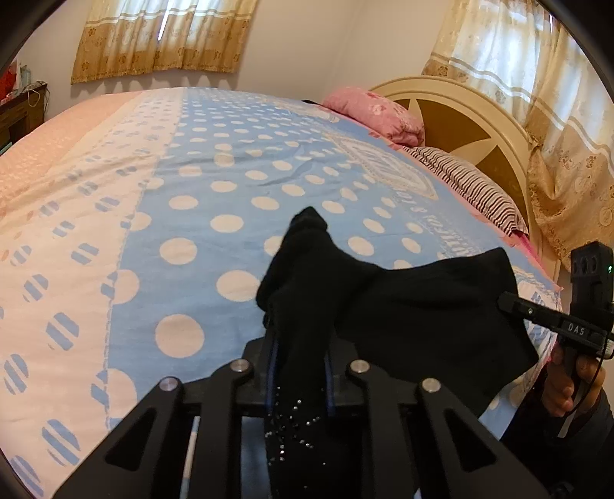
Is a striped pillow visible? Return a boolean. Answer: True
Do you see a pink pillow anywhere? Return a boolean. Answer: True
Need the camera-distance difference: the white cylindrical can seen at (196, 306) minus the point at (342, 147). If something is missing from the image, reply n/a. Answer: n/a
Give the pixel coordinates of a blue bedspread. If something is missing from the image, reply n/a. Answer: (238, 161)
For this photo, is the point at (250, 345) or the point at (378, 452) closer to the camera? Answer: The nearer one is the point at (378, 452).
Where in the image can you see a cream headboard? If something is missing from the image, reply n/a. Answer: (461, 115)
